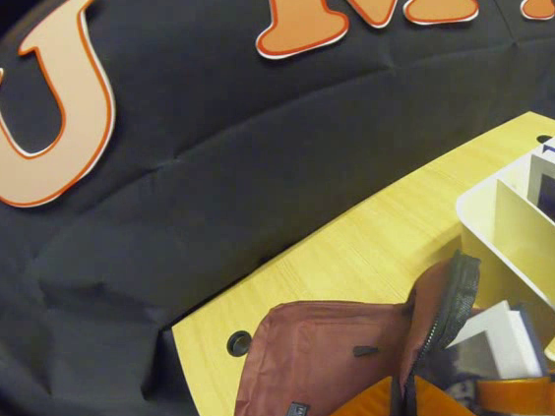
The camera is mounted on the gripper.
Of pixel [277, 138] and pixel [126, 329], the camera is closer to pixel [277, 138].
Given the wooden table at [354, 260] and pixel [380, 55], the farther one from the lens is the wooden table at [354, 260].
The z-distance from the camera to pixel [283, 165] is 17.7 inches.
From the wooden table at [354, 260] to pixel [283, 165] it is 8.5 inches.
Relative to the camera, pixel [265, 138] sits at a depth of 16.1 inches.
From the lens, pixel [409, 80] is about 17.0 inches away.
